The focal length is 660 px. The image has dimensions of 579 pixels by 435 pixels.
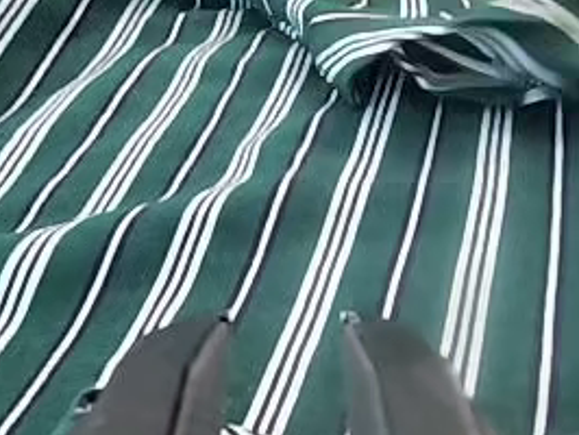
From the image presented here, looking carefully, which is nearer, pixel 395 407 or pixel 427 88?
pixel 395 407

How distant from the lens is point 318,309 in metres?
0.171

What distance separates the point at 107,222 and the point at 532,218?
0.121m

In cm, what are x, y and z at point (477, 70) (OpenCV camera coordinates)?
(6.2, -4.8, 22.4)

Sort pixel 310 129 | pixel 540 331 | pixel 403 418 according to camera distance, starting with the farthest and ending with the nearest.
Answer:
pixel 310 129
pixel 540 331
pixel 403 418

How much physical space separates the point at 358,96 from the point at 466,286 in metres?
0.089

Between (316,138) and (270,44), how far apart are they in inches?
2.81

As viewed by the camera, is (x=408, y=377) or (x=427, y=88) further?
(x=427, y=88)

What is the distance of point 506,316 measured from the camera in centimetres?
16.7

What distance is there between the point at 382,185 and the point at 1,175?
0.427 ft

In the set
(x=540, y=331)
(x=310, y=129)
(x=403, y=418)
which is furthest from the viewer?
(x=310, y=129)

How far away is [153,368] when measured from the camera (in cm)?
7.5

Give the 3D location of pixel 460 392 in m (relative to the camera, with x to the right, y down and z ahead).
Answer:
(0.019, 0.020, 0.073)

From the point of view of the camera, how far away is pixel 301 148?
0.719 ft

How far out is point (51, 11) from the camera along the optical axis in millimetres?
281

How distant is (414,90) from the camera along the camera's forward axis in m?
0.237

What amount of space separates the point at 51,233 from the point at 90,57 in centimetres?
12.1

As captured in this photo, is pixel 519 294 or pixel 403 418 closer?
pixel 403 418

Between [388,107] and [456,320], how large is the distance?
91mm

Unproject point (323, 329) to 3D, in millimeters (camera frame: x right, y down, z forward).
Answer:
(9, 29, 167)

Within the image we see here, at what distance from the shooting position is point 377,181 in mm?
206

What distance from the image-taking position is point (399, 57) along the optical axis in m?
0.230

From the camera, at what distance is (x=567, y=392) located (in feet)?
0.490
